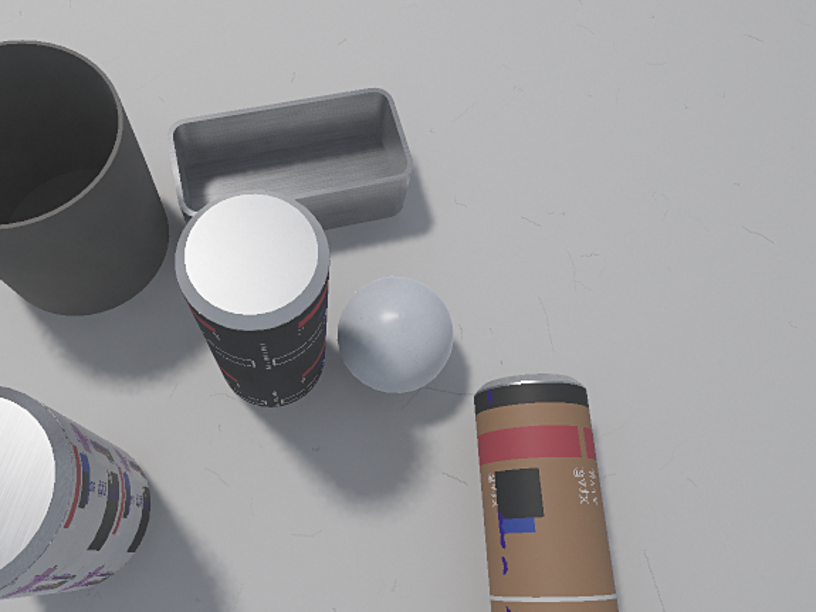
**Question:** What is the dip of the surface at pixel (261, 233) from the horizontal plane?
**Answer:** 0 deg

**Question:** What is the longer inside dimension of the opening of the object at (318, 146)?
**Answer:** 0.12 meters

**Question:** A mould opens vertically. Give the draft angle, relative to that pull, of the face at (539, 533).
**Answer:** 68 deg

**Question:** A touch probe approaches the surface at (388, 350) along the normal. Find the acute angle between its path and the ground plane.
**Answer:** 55 deg

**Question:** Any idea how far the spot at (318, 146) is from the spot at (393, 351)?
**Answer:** 0.15 meters

